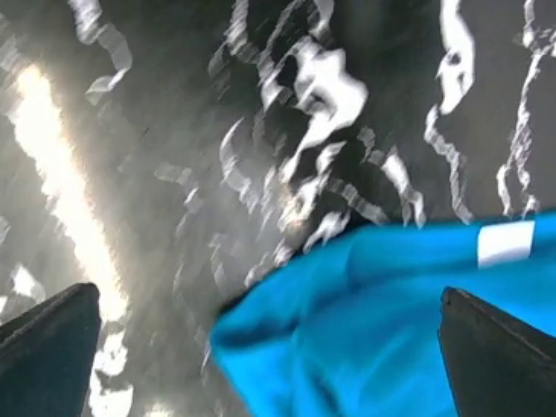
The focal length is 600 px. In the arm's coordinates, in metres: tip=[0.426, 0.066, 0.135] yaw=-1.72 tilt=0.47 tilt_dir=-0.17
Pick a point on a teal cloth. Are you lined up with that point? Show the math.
Teal cloth: at (329, 349)
Where the gripper would land: (265, 160)
Gap right in the image: about 0.027 m
Gap up in the image: about -0.081 m
Image right, in the arm's axes = (cos(yaw), sin(yaw)) = (cos(-1.72), sin(-1.72)) = (-0.149, -0.989)
Image up, in the arm's axes = (-sin(yaw), cos(yaw)) = (0.989, -0.149)
Move = gap right * image right + gap up * image up = 0.027 * (-0.149, -0.989) + (-0.081) * (0.989, -0.149) = (-0.084, -0.015) m
Target = tip + move = (0.426, 0.066) + (-0.084, -0.015) = (0.342, 0.051) m
Distance to move = sqrt((-0.084)^2 + (-0.015)^2) = 0.085 m
Lined up (within 0.02 m)? 0.085 >= 0.02, so no
